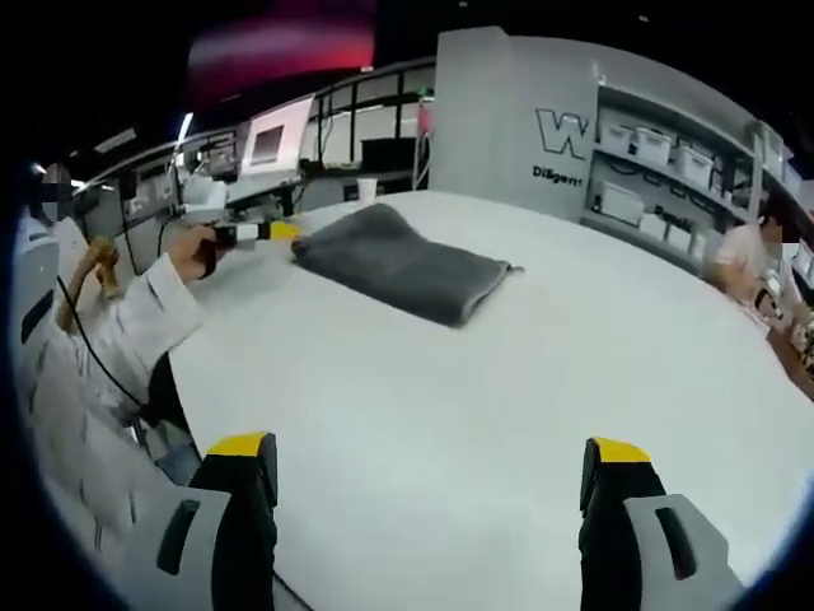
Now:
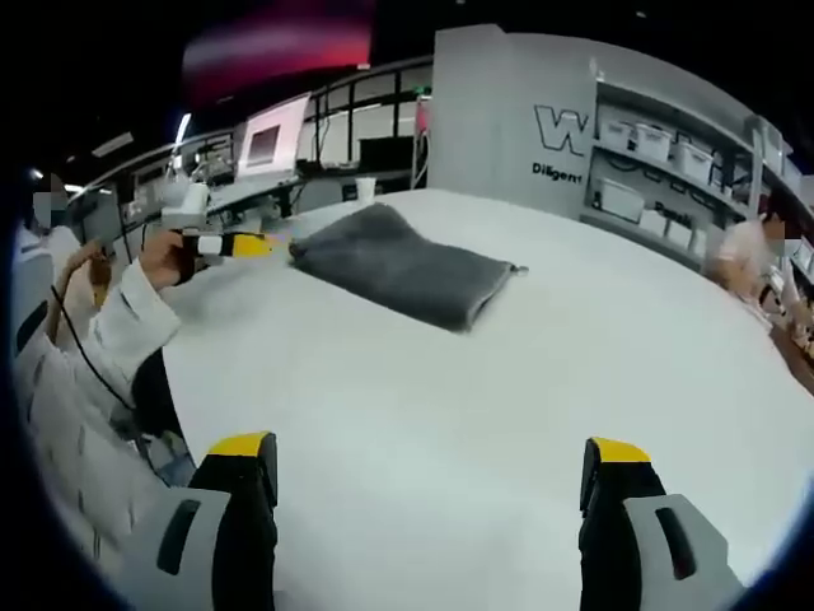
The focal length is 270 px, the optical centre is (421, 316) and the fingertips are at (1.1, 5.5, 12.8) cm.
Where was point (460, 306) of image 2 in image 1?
[456, 303]
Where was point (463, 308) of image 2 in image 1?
[459, 305]
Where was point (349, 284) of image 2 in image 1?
[349, 281]
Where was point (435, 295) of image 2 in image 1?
[432, 292]
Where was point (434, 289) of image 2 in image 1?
[431, 286]
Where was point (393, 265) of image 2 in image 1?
[392, 263]
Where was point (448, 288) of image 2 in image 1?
[444, 285]
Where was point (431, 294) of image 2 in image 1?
[428, 291]
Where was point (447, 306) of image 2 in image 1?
[442, 302]
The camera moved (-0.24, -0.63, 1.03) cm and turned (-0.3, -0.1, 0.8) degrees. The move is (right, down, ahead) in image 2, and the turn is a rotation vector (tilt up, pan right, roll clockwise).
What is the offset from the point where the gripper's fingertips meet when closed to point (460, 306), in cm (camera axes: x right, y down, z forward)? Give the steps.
Match in image 1: (456, 303)
Lens distortion: small
Corrected for the turn = (456, 303) rotated by (0.3, 0.1, -0.8) degrees = (456, 301)
Shift in y = 301 - 306 = -5 px, too small to triangulate
Depth by eye ≈ 28.7 cm
Right of the camera = (x - centre x) · depth / focal length = (460 - 421) · 28.7 / 270 = 4.1 cm
Down from the camera = (y - centre y) · depth / focal length = (306 - 316) · 28.7 / 270 = -1.1 cm
Offset = (right, down, depth) - fingertips = (4.1, -1.1, 28.7) - (1.1, 5.5, 12.8) = (3.0, -6.6, 15.9) cm
Is that point where the fingertips would close? no
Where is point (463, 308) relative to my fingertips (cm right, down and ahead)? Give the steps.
Match in image 1: (459, 305)
Lens distortion: small
Corrected for the turn = (459, 305) rotated by (0.3, 0.1, -0.8) degrees = (459, 303)
Shift in y = 303 - 308 = -5 px, too small to triangulate
Depth by eye ≈ 28.6 cm
Right of the camera = (x - centre x) · depth / focal length = (463 - 421) · 28.6 / 270 = 4.4 cm
Down from the camera = (y - centre y) · depth / focal length = (308 - 316) · 28.6 / 270 = -0.8 cm
Offset = (right, down, depth) - fingertips = (4.4, -0.8, 28.6) - (1.1, 5.5, 12.8) = (3.3, -6.3, 15.8) cm
Is that point where the fingertips would close? no
